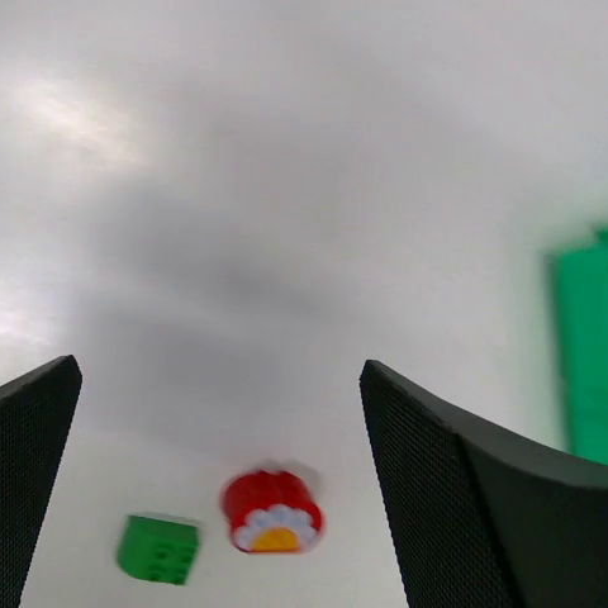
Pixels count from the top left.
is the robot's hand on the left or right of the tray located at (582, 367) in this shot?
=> left
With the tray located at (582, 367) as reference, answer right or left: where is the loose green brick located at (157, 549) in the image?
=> left
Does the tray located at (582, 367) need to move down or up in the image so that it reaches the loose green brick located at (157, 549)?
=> down
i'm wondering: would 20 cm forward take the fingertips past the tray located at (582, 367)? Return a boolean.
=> true
